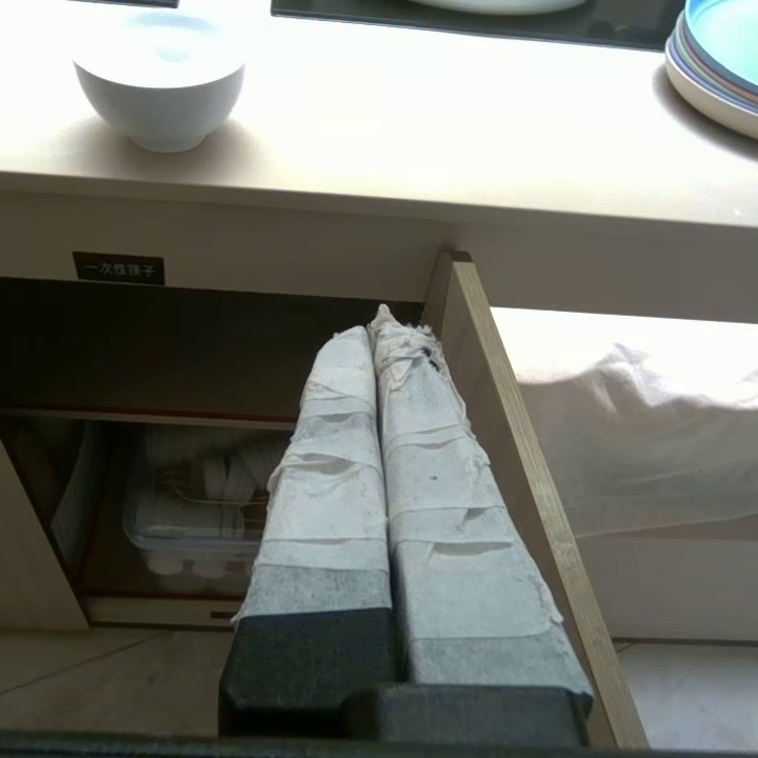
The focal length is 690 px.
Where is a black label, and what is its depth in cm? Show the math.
Location: (119, 268)
Edge pixels: (75, 266), (164, 272)
Size in pixels = √((164 - 75)² + (272 - 266)²) = 89 px
Actual size ≈ 6.9 cm
Depth = focal length × actual size / size in pixels = 690 × 6.9 / 89 = 53.5 cm
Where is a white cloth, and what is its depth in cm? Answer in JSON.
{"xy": [746, 420], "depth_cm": 80.5}
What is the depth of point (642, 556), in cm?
95.6
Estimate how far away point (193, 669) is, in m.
1.184
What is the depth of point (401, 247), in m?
0.506
